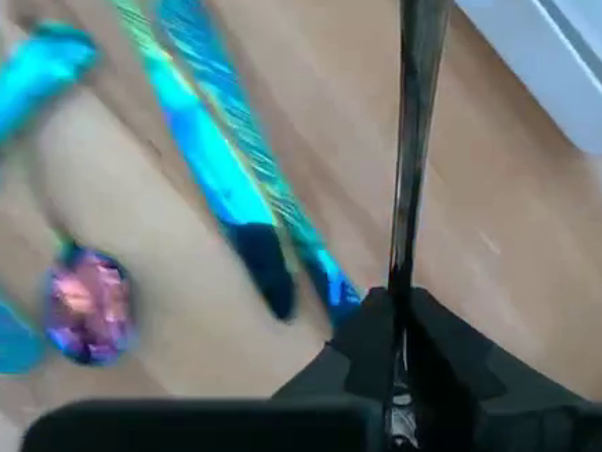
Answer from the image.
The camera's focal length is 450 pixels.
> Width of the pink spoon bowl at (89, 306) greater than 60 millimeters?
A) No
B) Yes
A
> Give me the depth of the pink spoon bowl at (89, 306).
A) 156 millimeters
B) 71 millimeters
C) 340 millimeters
A
